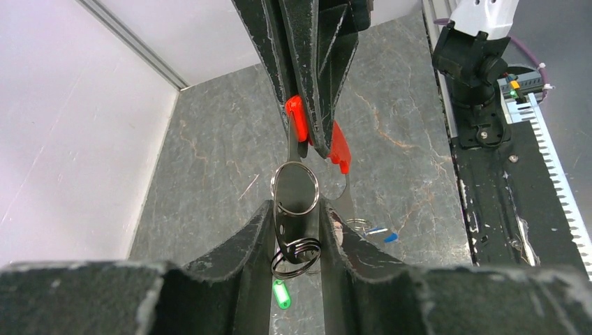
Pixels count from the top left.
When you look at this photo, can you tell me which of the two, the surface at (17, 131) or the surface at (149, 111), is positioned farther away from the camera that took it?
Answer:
surface at (149, 111)
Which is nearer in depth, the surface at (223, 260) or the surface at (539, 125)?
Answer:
surface at (223, 260)
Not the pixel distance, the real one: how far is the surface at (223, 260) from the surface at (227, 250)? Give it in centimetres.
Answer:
0.8
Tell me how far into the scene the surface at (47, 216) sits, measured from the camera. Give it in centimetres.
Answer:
58.9
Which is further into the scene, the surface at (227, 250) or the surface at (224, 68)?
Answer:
surface at (224, 68)
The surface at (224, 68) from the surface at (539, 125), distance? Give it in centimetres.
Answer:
77.3
